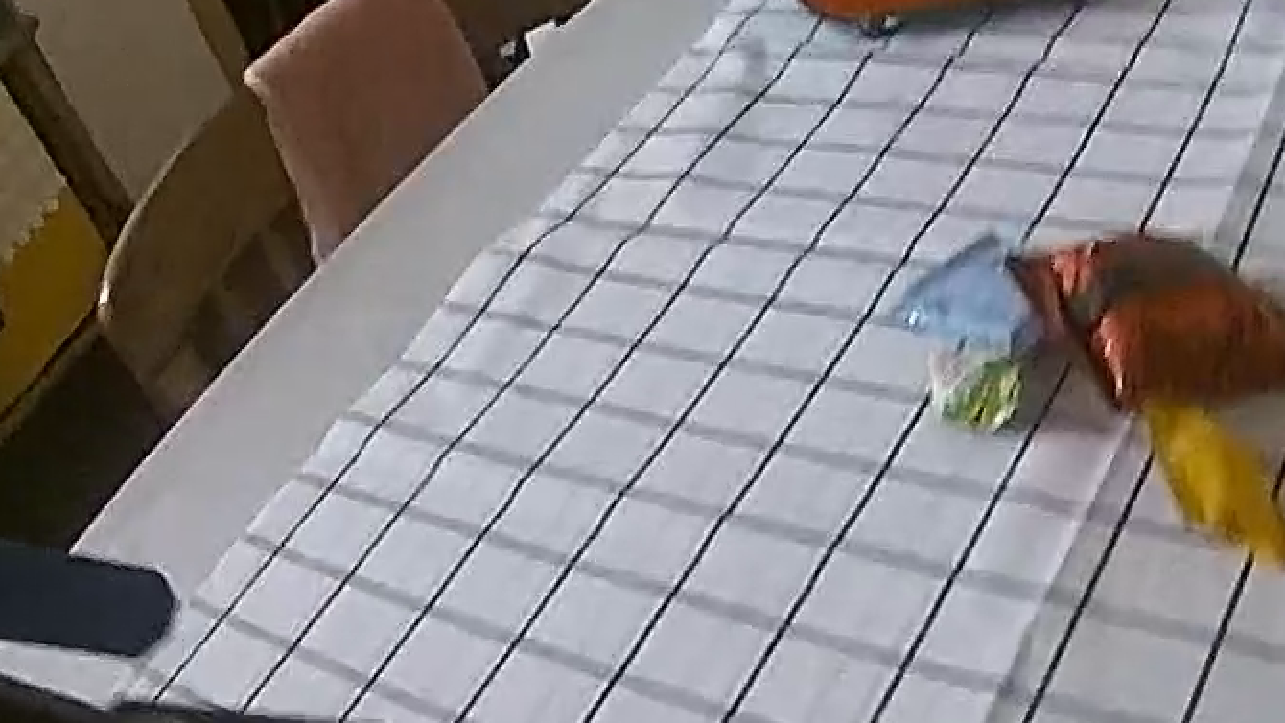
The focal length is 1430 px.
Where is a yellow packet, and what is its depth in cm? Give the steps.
Location: (1214, 472)
Endpoints: (1175, 403), (1258, 558)
Apparent span = sqrt((1258 - 1175)^2 + (558 - 403)^2) = 176 px
Physical span ≈ 5.8 cm
Depth = focal length * physical span / apparent span = 1430 * 5.8 / 176 = 47.1 cm
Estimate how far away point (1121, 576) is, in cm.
46.6
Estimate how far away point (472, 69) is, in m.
0.951
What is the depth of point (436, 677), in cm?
50.9
